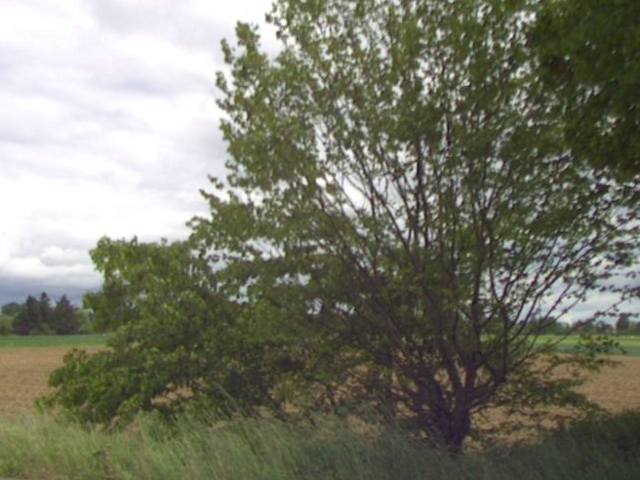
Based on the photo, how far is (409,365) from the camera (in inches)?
611

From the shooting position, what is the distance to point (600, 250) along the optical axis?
15763mm

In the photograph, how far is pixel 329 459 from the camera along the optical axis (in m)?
9.25

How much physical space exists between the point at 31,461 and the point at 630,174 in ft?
27.3

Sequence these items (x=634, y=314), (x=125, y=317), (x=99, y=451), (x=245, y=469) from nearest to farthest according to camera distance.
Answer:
1. (x=245, y=469)
2. (x=99, y=451)
3. (x=125, y=317)
4. (x=634, y=314)

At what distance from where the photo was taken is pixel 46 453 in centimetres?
1049

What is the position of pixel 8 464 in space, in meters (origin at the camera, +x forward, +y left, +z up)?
(10.42, 3.48, -2.43)

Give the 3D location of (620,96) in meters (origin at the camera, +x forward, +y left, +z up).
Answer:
(11.53, -3.36, 1.55)

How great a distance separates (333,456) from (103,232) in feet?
20.6

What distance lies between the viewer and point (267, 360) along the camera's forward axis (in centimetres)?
1534

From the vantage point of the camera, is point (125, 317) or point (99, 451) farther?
point (125, 317)

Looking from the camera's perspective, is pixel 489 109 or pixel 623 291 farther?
pixel 623 291

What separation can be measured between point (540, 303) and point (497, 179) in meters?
1.90

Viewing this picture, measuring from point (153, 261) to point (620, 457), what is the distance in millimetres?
7868

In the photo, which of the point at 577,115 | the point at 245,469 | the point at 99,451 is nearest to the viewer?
the point at 245,469

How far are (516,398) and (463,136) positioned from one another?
512 centimetres

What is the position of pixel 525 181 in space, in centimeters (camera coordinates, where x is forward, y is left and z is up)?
(1377, -277, 75)

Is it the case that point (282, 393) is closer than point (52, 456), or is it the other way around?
point (52, 456)

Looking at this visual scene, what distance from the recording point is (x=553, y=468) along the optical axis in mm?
11686

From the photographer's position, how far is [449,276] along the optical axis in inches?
565

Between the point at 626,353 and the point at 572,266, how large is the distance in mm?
1537

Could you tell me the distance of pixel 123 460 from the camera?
986cm

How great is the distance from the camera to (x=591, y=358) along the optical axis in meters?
15.5
